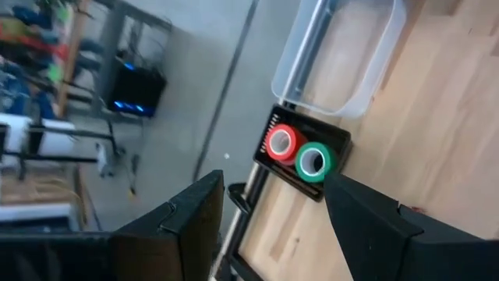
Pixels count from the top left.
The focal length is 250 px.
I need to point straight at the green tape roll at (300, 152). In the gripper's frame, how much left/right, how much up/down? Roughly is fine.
7 cm right, then 10 cm down
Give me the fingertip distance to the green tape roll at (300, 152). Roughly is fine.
approx. 30 cm
